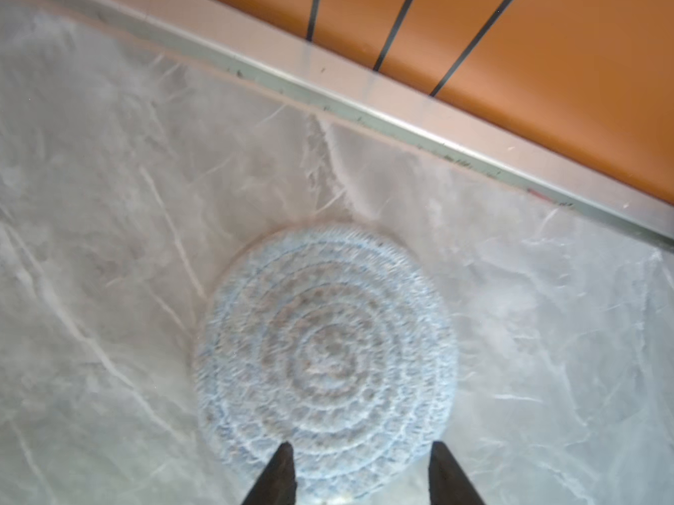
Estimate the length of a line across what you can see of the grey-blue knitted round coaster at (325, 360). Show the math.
Actual span ≈ 10.7 cm
Edge pixels: (205, 317), (450, 406)
Span in pixels = √((450 - 205)² + (406 - 317)²) = 261 px
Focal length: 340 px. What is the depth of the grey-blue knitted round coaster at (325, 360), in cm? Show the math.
Distance from the camera = focal length × actual span / span in pixels = 340 × 10.7 / 261 = 13.9 cm
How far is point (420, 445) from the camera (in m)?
0.142
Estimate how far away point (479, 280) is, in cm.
16.6
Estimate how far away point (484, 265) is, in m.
0.167
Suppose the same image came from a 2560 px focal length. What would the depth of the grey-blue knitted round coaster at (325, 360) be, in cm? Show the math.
Distance from the camera = focal length × actual span / span in pixels = 2560 × 10.7 / 261 = 105.0 cm
